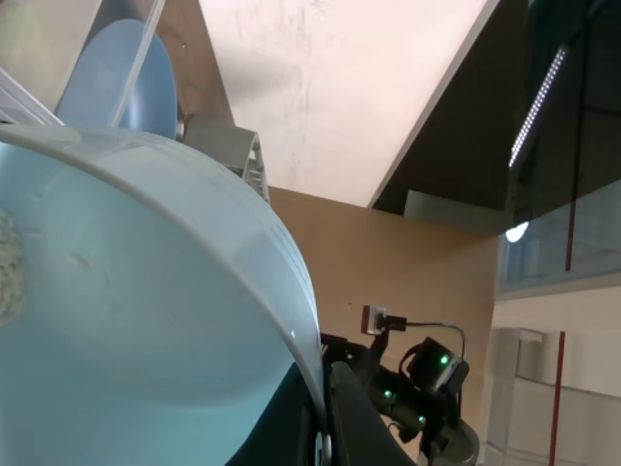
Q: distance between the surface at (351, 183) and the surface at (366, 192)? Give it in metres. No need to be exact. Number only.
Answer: 0.07
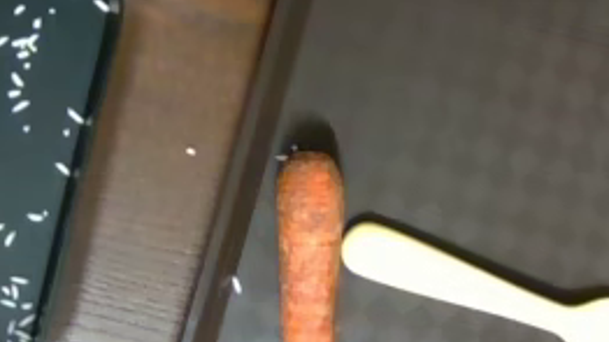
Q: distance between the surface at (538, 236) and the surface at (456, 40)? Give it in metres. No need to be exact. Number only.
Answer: 0.09
